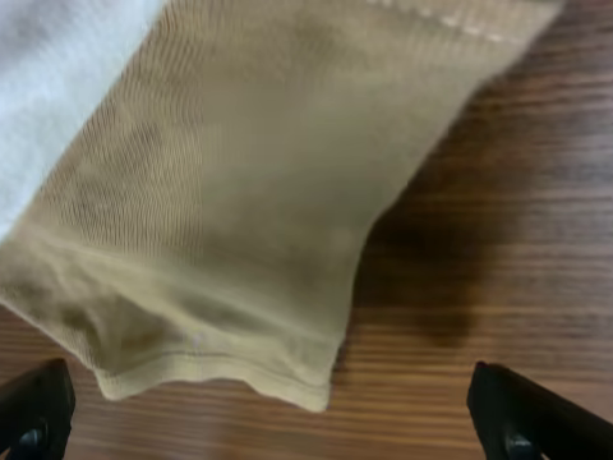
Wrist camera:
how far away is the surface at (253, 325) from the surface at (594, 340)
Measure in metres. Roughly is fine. 0.08 m
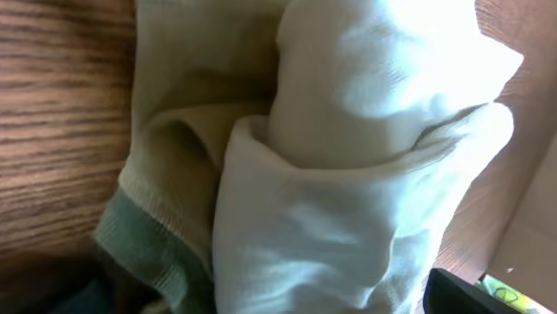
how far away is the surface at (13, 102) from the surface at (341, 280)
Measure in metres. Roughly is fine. 0.08 m
